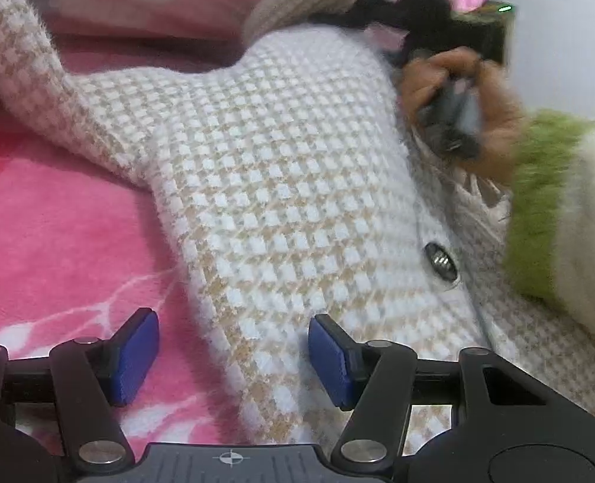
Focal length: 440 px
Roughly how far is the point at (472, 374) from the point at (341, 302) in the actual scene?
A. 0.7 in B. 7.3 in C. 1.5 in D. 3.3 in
D
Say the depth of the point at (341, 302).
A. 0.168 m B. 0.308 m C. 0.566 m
A
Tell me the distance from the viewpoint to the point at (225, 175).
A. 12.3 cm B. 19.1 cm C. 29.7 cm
B
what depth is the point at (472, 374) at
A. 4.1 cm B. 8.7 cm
B
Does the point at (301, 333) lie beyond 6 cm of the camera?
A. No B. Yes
B
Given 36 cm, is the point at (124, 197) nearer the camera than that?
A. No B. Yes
B
